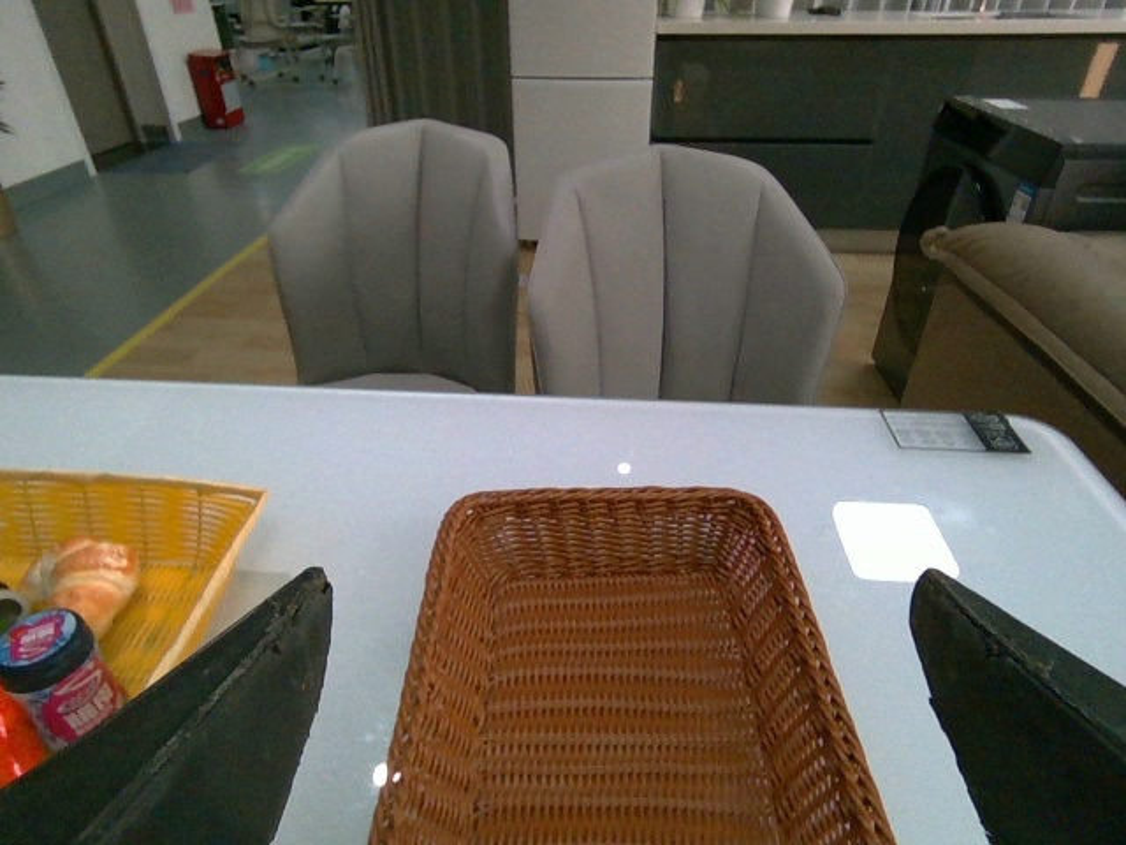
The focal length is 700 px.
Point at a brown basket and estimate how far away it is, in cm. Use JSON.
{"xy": [620, 673], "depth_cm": 47.7}
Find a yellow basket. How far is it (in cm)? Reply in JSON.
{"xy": [185, 529], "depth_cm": 56.7}
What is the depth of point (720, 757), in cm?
42.8
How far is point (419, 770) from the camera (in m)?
0.374
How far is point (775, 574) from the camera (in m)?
0.486
